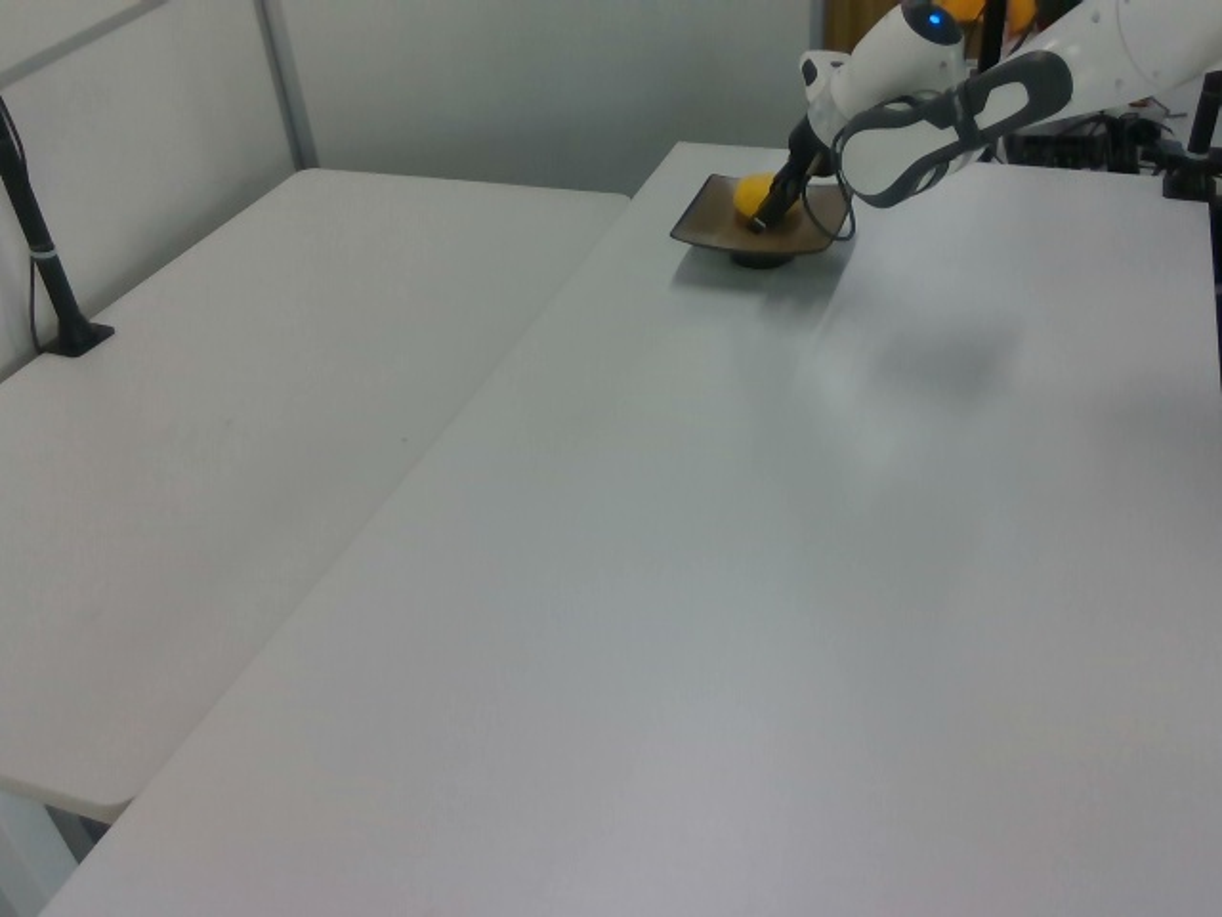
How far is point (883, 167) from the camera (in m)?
1.19
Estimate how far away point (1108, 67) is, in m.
1.04
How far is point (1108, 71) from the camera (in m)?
1.04
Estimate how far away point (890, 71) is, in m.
1.23
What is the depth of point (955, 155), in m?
1.14
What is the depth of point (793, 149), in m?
1.39
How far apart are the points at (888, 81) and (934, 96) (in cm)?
5.1
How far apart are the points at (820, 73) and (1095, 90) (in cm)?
35.7
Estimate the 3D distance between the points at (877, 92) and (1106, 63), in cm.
27.0
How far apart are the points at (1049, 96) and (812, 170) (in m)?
0.36
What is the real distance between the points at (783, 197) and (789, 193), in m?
0.009
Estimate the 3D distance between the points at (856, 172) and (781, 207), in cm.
20.0
